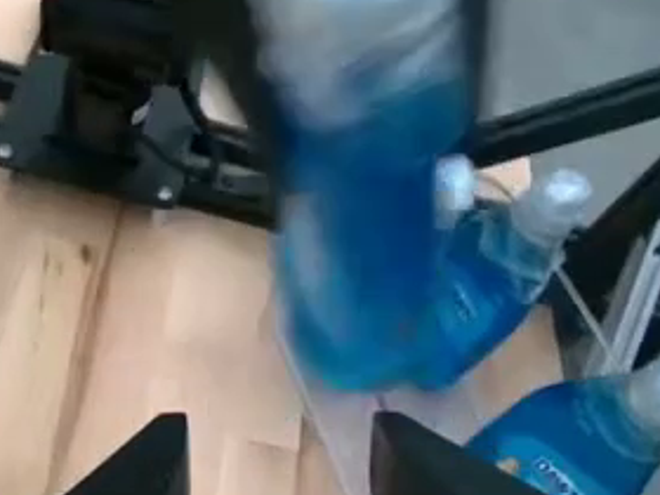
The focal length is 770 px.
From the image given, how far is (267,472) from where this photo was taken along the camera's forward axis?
43.1 centimetres

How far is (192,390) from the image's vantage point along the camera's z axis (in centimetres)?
44.5

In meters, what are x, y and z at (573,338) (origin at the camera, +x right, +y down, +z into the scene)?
(0.172, 0.067, 0.575)

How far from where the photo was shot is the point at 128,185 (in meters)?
0.496

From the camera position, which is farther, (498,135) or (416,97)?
(498,135)

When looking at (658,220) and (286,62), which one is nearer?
(286,62)

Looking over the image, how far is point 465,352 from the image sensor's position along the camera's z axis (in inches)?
18.69

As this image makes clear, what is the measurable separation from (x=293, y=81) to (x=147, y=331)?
0.329m

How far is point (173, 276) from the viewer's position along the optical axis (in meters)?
0.491

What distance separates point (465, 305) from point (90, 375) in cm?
22.2

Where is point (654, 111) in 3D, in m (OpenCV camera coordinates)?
(0.179, -0.074, 0.467)

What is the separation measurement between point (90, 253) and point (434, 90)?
361mm

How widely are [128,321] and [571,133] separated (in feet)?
0.936

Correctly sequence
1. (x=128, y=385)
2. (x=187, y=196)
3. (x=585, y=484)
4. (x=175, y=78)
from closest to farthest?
(x=585, y=484) → (x=128, y=385) → (x=175, y=78) → (x=187, y=196)

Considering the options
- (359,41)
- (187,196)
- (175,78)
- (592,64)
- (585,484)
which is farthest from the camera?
(592,64)

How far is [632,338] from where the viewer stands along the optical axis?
535mm

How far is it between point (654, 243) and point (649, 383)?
0.198 m

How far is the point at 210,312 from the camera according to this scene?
1.591ft

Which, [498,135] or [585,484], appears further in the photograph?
[498,135]

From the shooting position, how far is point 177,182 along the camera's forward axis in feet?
1.672

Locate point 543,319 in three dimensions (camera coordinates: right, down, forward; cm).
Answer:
(15.6, 5.5, 59.4)

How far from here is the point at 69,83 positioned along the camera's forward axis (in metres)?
0.473

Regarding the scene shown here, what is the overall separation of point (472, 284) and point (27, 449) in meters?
0.266
